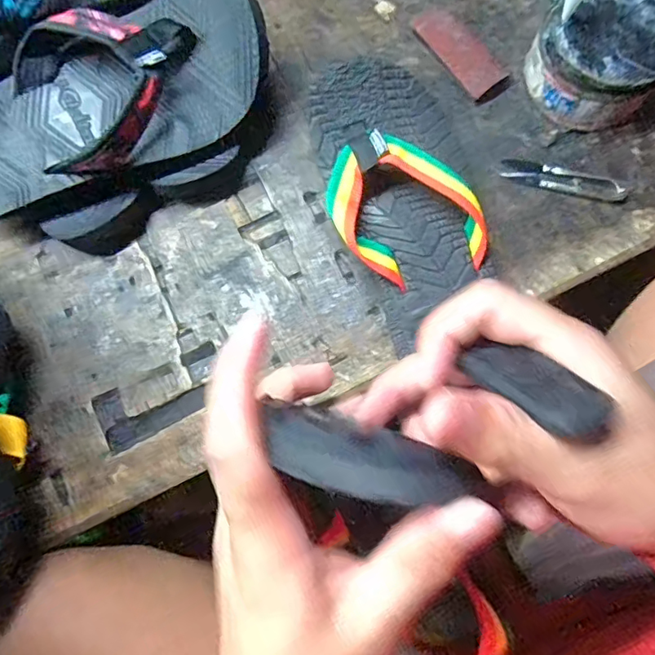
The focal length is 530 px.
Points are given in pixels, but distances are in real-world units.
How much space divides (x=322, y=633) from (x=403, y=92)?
0.381m

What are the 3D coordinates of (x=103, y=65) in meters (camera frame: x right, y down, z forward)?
(-0.165, -0.193, 0.399)

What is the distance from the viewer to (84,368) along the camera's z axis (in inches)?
16.34

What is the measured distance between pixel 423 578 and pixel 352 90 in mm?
361

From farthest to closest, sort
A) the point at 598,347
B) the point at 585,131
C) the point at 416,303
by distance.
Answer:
the point at 585,131
the point at 416,303
the point at 598,347

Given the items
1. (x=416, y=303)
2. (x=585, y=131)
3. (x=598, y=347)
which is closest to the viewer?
(x=598, y=347)

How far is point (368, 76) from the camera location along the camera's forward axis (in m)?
0.414

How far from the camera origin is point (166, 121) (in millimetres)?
411

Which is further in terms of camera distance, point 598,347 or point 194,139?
point 194,139

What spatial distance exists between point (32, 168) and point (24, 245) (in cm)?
7.9

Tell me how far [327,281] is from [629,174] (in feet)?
0.895

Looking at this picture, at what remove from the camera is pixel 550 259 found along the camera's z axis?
0.420 m

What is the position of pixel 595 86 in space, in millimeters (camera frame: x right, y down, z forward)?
(207, -186, 398)

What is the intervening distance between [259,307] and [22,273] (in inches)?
7.65

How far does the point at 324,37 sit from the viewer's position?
1.567ft

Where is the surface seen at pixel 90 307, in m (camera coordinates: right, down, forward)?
(-0.187, -0.016, 0.433)

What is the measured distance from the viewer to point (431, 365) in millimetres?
196

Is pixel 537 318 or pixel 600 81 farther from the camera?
pixel 600 81

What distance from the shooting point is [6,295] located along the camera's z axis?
0.434m

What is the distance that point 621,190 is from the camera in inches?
16.47

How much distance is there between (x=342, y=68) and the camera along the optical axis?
40.9cm

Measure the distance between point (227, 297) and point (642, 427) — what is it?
1.051ft

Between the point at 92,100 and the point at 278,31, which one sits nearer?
the point at 92,100
